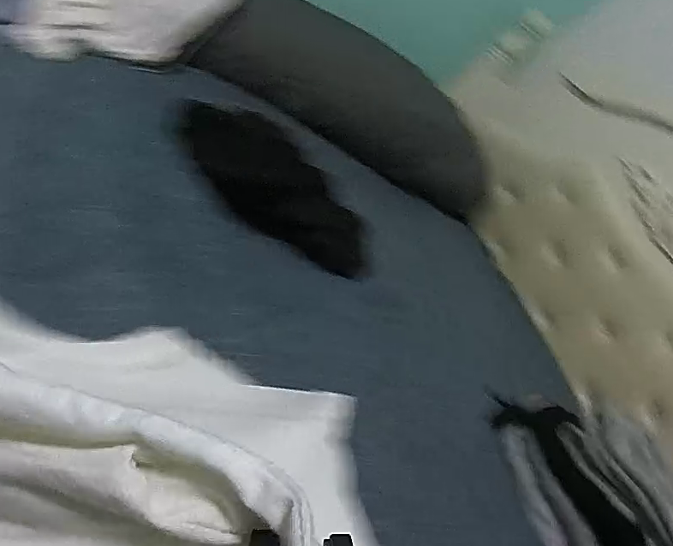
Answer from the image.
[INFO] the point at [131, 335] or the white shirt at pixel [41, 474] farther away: The point at [131, 335].
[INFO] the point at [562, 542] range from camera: 51.7 cm.
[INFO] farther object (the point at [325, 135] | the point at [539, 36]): The point at [539, 36].
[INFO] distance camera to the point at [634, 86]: 101.6 cm.
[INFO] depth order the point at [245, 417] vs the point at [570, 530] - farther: The point at [570, 530].
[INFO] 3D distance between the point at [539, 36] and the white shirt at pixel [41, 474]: 150.4 cm.
